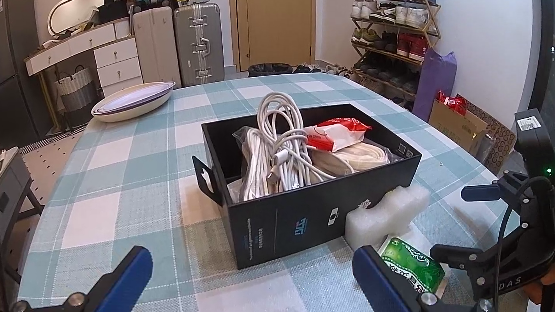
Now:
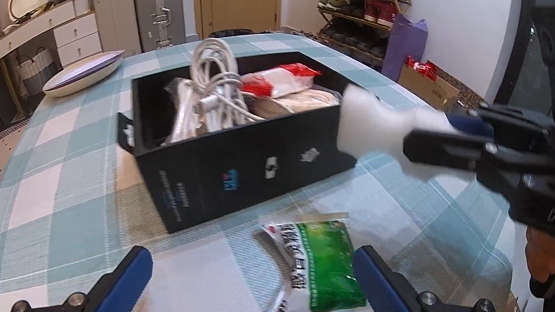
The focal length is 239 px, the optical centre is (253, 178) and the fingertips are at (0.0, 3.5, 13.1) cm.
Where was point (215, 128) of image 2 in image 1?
[288, 181]
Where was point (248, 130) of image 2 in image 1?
[321, 187]
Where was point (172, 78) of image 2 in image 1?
[240, 126]
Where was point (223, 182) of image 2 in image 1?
[295, 228]
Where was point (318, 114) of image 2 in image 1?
[374, 173]
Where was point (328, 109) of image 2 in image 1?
[382, 168]
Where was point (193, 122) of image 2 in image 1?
[264, 171]
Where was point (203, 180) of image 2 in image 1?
[278, 226]
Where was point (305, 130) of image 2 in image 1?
[364, 186]
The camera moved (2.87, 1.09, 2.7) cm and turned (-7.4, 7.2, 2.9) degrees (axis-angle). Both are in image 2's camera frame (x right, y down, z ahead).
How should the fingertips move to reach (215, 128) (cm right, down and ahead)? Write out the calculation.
Same point in image 1: (288, 181)
Lens distortion: small
Corrected for the turn = (288, 181) rotated by (7.4, -7.2, -2.9) degrees = (257, 149)
Disparity in x = 257 − 215 = 42 px
Pixels from centre = 257 − 253 = 4 px
Depth = (focal length × move right − pixels from centre × move ahead) ÷ disparity = (239 × 2.87 − 4 × 2.7) ÷ 42 = (685.93 − 10.8) ÷ 42 = 675.13 ÷ 42 = 16.1 cm
Right of the camera = (x − centre x) × depth ÷ focal length = (215 − 253) × 16.1 ÷ 239 = -2.6 cm
Down from the camera = (y − centre y) × depth ÷ focal length = (128 − 178) × 16.1 ÷ 239 = -3.4 cm
From the fingertips = (right, down, depth) − fingertips = (-2.6, -3.4, 16.1) − (0.0, 3.5, 13.1) = (-2.6, -6.9, 3.0) cm
Is that point where the fingertips would close? no
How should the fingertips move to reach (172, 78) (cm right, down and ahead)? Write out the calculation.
Same point in image 1: (240, 126)
Lens distortion: too large to triangulate
Depth ≈ 19.9 cm
Right of the camera ≈ -7.5 cm
Down from the camera ≈ -9.2 cm
From the fingertips = (right, down, depth) − fingertips = (-7.5, -9.2, 19.9) − (0.0, 3.5, 13.1) = (-7.5, -12.7, 6.8) cm
Is that point where the fingertips would close? no
